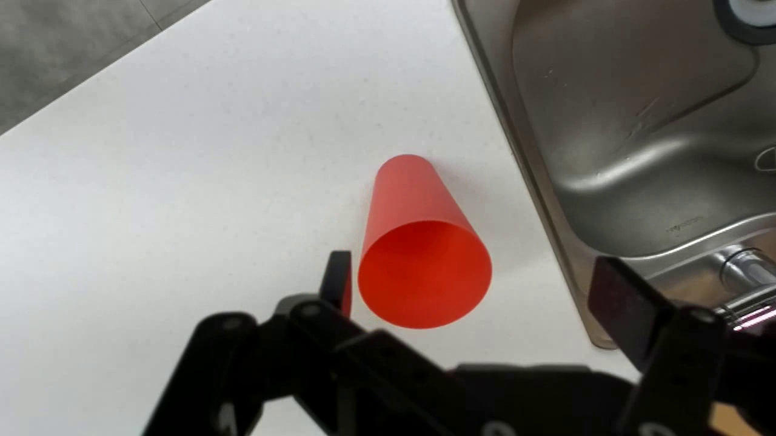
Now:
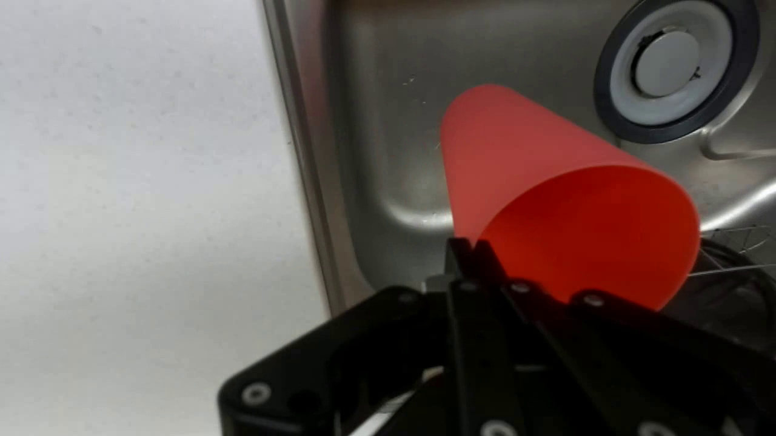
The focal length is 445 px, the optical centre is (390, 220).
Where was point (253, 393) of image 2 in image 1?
on the gripper
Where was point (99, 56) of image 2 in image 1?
[383, 142]
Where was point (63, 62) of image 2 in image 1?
[362, 154]
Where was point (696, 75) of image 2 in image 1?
out of view
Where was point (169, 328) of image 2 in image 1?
hidden
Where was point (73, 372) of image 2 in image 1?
hidden
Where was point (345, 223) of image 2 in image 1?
[558, 200]
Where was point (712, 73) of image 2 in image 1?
out of view
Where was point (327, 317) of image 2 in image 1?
[564, 277]
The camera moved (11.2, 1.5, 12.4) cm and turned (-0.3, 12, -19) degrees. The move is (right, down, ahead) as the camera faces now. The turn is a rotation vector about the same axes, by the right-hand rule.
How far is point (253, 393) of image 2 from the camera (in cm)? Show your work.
Same point in image 1: it moves with the camera, so can't triangulate
Estimated depth ≈ 8.6 cm
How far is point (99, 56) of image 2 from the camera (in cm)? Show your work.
Same point in image 1: (383, 142)
Lens distortion: small
Corrected for the turn = (383, 142) rotated by (0.3, -12, 19) degrees = (317, 125)
Shift in x = 317 - 99 = 218 px
Pixels from centre = 317 - 390 = -73 px
Depth = (focal length × move right - pixels from centre × move ahead) / shift = (445 × 11.2 - (-73) × 12.4) / 218 = (4984 - (-905.2)) / 218 = 5889.2 / 218 = 27.0 cm
